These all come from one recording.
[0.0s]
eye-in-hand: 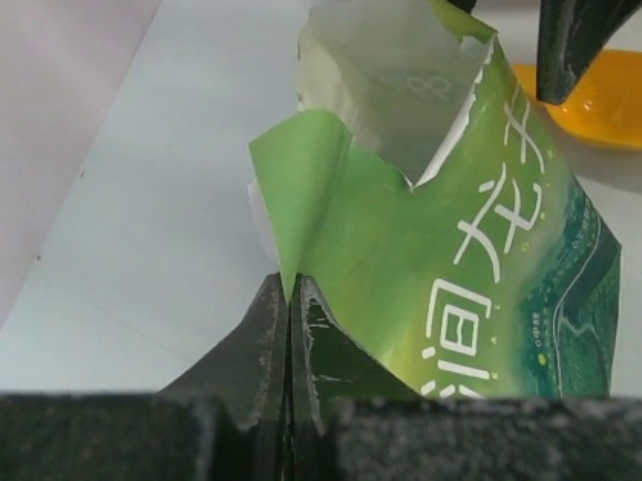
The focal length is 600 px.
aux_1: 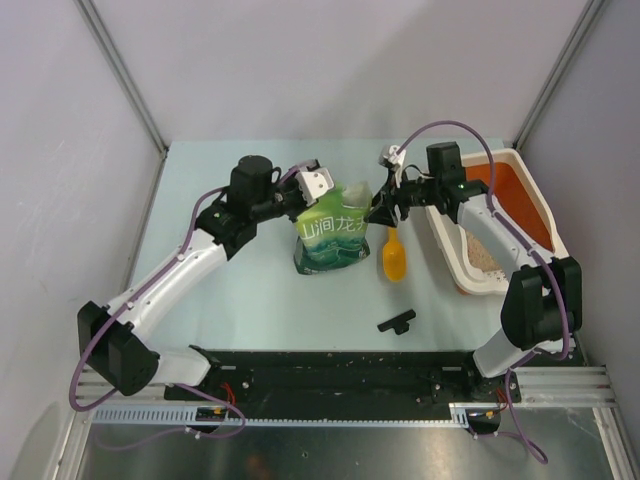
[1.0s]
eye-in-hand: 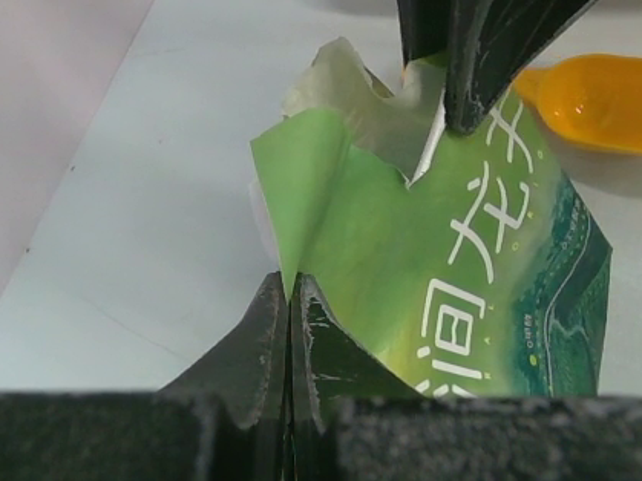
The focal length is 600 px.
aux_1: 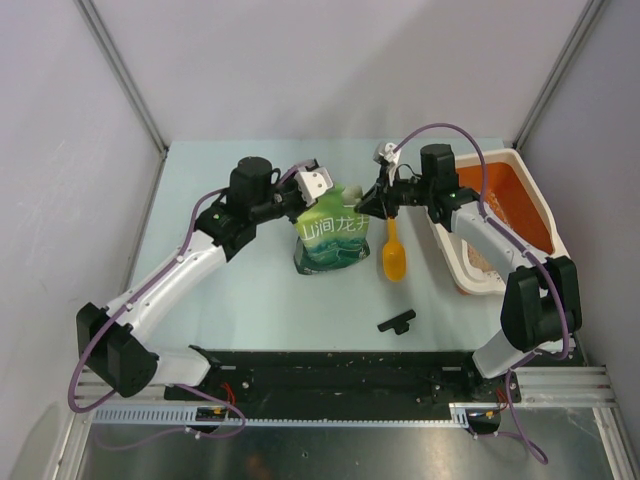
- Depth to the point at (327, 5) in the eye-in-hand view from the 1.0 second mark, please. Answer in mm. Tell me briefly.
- 521 mm, roughly.
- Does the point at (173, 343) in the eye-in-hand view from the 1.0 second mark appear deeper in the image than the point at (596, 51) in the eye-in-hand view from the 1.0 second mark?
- Yes
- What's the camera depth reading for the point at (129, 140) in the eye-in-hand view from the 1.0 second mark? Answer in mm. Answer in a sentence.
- The point at (129, 140) in the eye-in-hand view from the 1.0 second mark sits about 568 mm away.
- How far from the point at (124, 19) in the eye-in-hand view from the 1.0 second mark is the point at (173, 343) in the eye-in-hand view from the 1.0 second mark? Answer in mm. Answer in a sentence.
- They're about 355 mm apart.
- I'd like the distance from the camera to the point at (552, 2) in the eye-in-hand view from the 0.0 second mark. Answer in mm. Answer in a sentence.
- The point at (552, 2) in the eye-in-hand view from the 0.0 second mark sits about 172 mm away.
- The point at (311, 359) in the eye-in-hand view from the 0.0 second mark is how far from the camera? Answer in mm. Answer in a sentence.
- I'd estimate 93 mm.
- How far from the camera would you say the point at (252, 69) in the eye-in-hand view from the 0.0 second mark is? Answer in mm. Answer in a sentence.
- The camera is 534 mm from the point at (252, 69) in the eye-in-hand view from the 0.0 second mark.
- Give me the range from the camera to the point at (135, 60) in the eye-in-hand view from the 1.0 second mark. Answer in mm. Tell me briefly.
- About 592 mm.
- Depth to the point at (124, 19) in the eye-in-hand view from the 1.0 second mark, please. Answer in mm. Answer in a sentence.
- The depth is 617 mm.
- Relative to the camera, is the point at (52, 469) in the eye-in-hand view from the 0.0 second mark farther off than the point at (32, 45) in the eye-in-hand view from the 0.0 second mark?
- No
